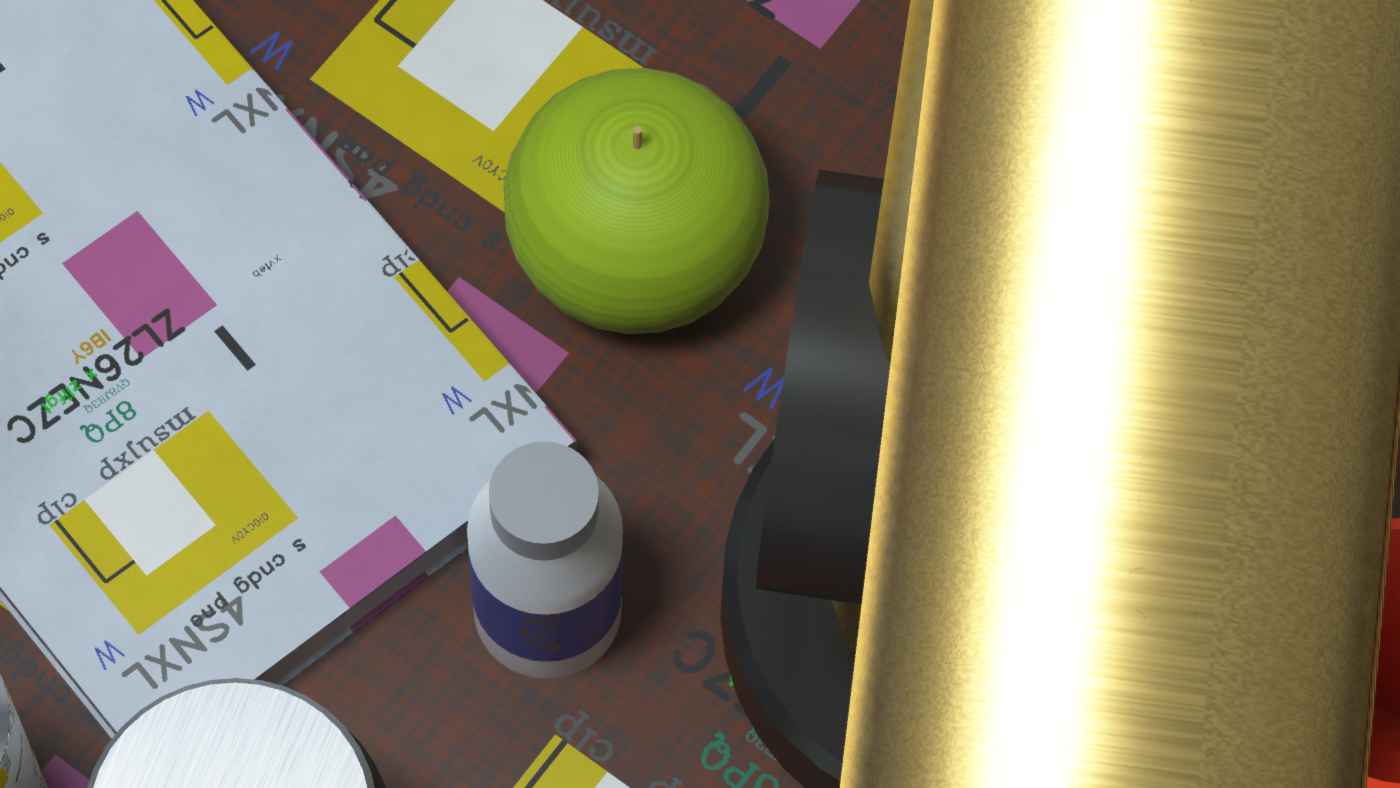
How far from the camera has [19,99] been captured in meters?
1.231

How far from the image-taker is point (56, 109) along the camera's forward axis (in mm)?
1230

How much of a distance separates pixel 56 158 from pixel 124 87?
0.031m

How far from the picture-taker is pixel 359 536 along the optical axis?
3.863 feet

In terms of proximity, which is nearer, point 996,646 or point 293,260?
point 996,646

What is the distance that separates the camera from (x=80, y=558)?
3.848 feet

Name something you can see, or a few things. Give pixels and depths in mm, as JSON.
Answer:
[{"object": "bottle", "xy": [546, 562], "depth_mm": 1116}]

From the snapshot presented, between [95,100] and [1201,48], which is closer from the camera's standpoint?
[1201,48]

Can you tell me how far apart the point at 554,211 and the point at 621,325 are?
1.66 inches

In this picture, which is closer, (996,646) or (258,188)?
(996,646)

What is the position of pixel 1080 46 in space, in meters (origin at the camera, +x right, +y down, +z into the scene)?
(0.060, -0.055, 0.645)

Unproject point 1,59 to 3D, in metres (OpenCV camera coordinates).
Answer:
(-0.213, -0.102, 1.236)

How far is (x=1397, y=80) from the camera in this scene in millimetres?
657

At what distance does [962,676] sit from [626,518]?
0.580 m

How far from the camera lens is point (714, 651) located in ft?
3.901

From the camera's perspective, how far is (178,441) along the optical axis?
118.8 centimetres

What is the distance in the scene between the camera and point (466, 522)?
1.181 m

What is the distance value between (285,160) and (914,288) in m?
0.585
